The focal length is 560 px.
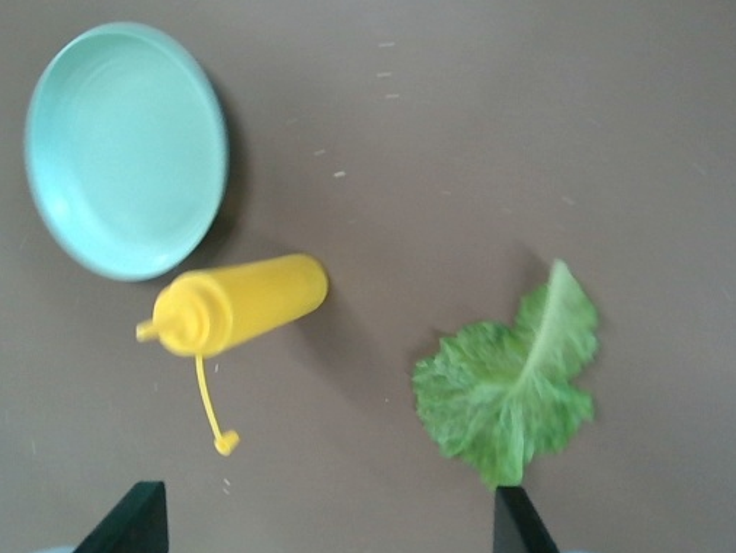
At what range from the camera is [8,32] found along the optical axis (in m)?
0.512

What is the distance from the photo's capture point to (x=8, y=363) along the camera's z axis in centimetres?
58.0

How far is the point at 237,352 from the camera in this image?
1.575ft

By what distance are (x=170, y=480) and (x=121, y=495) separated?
0.069m

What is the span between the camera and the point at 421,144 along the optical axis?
39.9cm

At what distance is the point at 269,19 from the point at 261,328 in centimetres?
23.5

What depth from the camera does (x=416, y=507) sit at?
0.442 meters

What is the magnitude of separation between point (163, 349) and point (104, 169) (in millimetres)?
166

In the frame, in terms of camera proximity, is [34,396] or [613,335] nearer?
[613,335]

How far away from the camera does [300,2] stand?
16.31 inches

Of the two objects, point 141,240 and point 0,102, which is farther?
point 0,102

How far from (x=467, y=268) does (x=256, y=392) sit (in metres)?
0.211

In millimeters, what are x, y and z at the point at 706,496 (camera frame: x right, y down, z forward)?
(227, 148, 367)

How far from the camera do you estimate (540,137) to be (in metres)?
0.371

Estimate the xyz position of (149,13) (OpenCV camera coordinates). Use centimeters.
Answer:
(-17.7, -21.2, 45.9)

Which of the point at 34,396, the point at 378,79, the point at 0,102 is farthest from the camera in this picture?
the point at 34,396

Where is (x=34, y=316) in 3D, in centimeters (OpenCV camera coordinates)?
(-33.1, 4.0, 55.7)

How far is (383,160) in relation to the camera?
0.411 m

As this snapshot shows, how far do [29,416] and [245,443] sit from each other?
10.24 inches

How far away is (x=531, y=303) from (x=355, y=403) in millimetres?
161

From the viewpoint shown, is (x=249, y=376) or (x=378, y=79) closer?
(x=378, y=79)

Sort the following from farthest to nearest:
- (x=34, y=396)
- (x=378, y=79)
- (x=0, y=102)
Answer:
(x=34, y=396), (x=0, y=102), (x=378, y=79)

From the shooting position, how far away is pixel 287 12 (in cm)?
41.9
